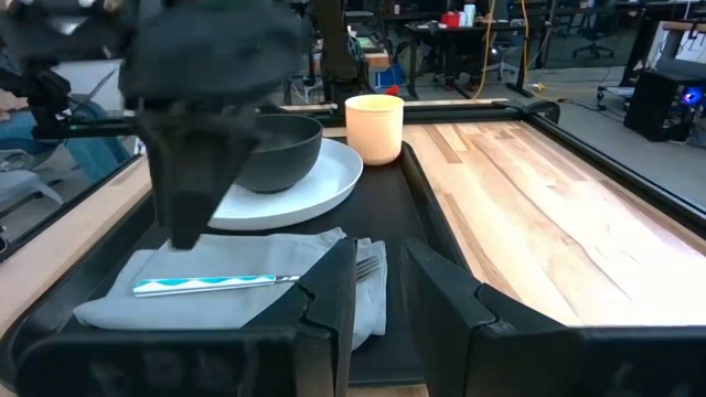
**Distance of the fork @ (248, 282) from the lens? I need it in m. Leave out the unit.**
0.310

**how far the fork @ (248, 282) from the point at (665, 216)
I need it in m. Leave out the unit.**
0.456

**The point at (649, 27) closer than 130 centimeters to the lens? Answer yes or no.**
no

